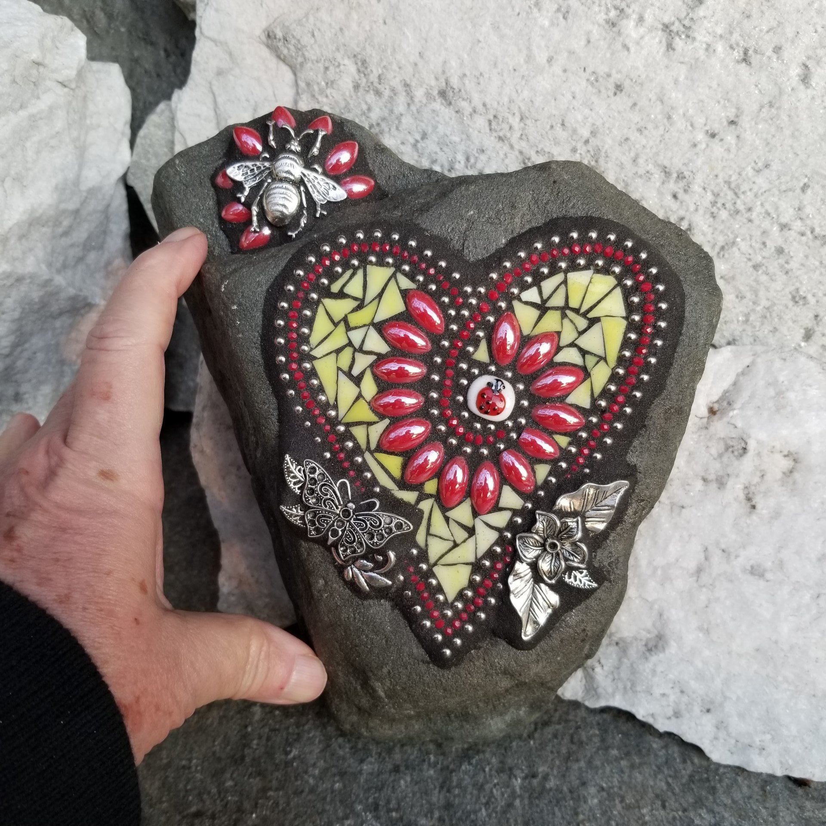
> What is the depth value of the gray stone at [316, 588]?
341 mm from the camera.
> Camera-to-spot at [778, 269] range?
That's 381 mm.
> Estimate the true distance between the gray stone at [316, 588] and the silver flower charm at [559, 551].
It's about 76 mm.
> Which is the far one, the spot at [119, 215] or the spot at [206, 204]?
The spot at [119, 215] is the more distant one.
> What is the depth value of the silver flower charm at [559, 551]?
About 332 mm.
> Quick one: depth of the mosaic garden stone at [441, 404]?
Around 335 mm.
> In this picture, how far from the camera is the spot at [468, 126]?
Roughly 397 mm from the viewpoint.
